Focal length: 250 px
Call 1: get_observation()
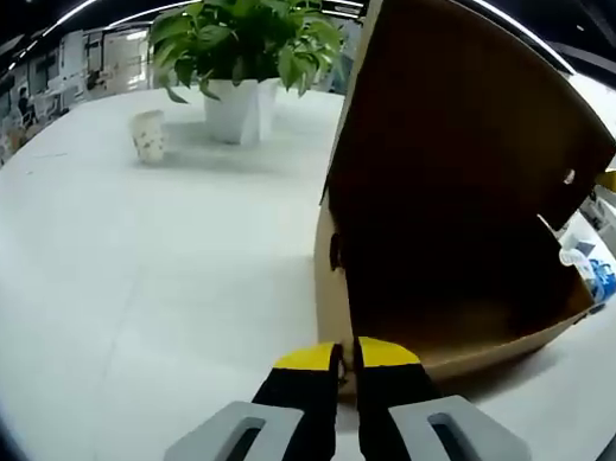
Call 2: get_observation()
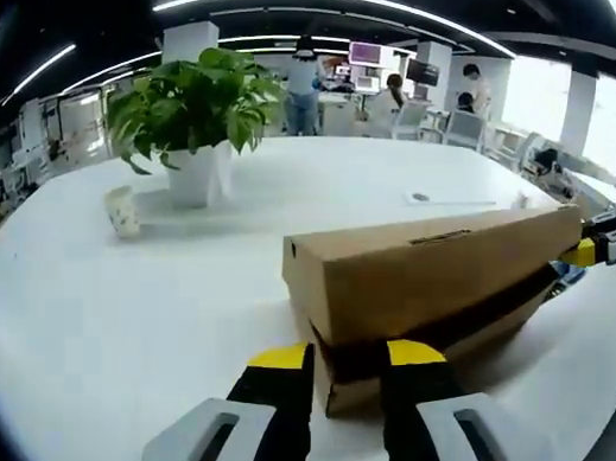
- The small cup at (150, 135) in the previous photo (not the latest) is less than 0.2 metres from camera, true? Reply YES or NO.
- NO
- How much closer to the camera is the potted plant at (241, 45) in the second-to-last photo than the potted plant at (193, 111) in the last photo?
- 0.054 metres
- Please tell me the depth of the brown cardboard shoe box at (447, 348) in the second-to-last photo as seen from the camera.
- roughly 0.182 metres
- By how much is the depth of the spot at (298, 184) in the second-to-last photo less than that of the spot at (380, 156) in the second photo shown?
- 0.426 metres
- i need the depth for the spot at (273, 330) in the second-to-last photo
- roughly 0.200 metres
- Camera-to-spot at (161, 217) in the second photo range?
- roughly 0.450 metres
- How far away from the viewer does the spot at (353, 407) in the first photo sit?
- roughly 0.155 metres
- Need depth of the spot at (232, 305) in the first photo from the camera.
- roughly 0.212 metres
